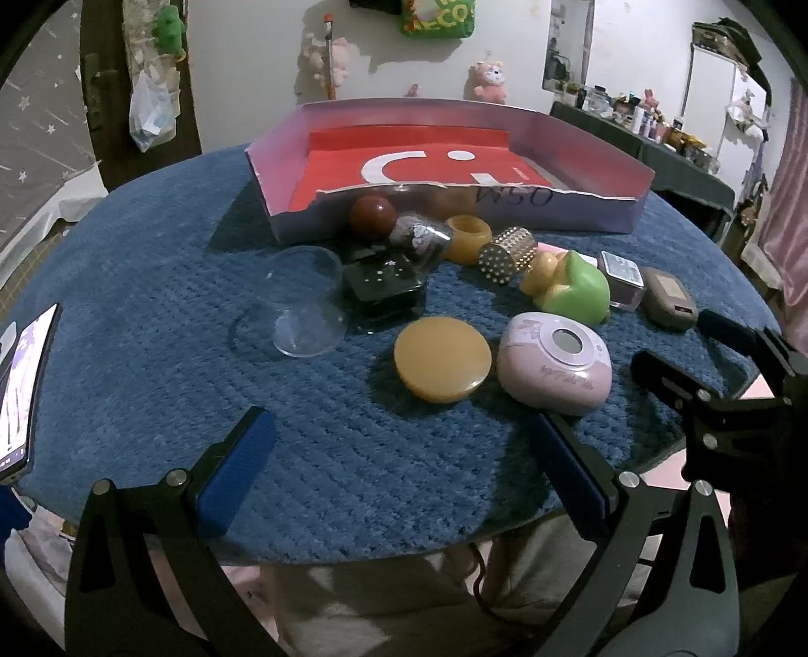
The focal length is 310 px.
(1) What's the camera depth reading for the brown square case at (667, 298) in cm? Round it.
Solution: About 14 cm.
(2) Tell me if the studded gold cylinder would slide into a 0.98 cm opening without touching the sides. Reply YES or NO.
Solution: NO
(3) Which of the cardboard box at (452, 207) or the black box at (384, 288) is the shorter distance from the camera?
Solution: Looks like the black box.
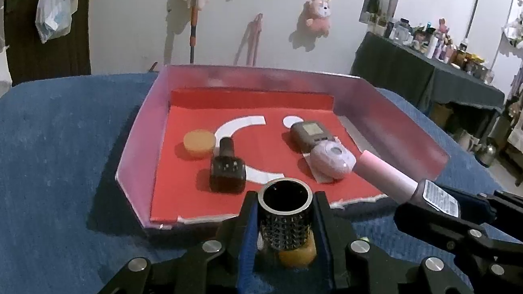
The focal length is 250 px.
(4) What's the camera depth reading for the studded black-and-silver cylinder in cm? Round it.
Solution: About 11 cm.
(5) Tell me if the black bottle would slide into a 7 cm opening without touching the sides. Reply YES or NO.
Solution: YES
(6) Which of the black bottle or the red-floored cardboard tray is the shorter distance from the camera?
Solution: Looks like the black bottle.
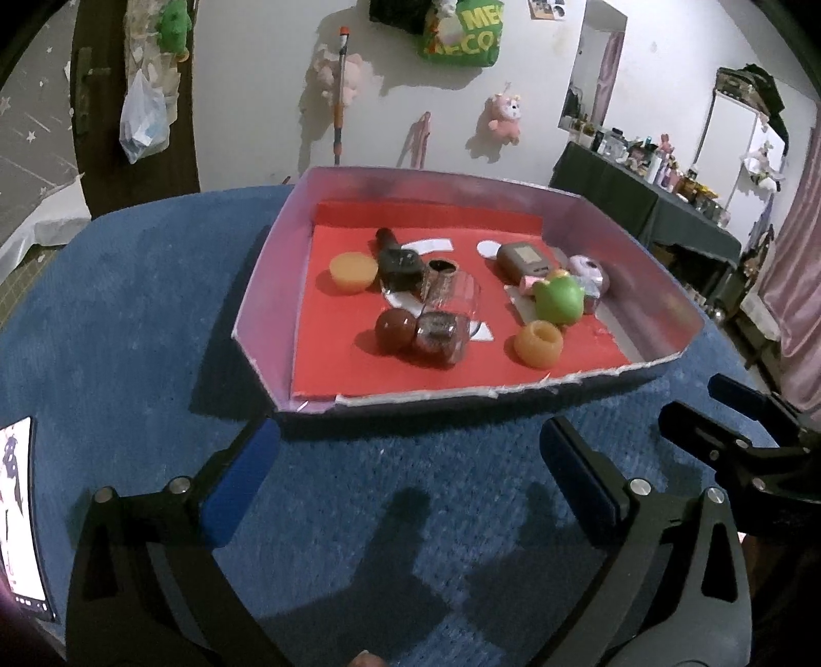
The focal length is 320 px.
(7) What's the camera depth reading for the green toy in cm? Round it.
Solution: About 22 cm.
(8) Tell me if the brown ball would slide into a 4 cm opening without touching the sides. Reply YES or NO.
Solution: YES
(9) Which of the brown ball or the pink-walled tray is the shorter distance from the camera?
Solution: Looks like the pink-walled tray.
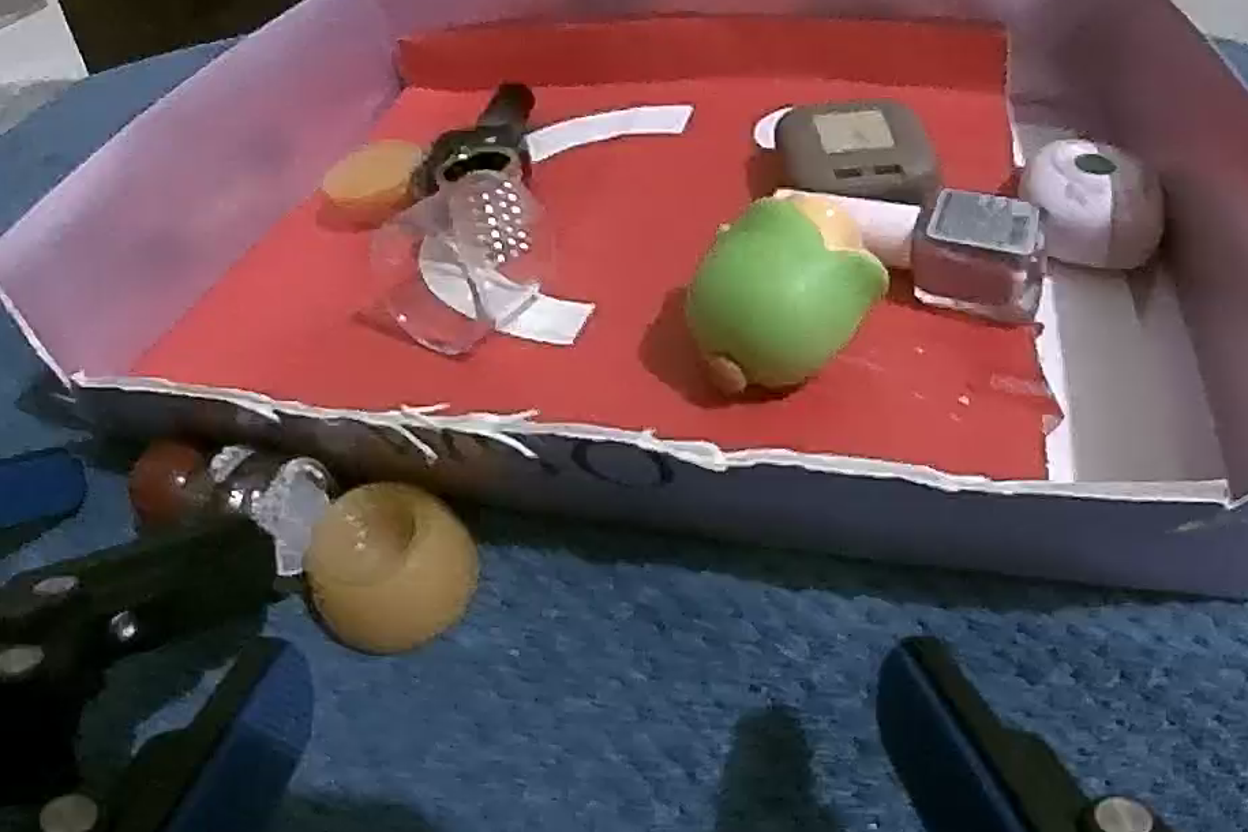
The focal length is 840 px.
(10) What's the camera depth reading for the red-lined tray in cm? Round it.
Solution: About 13 cm.
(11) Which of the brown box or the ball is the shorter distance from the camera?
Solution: Looks like the ball.
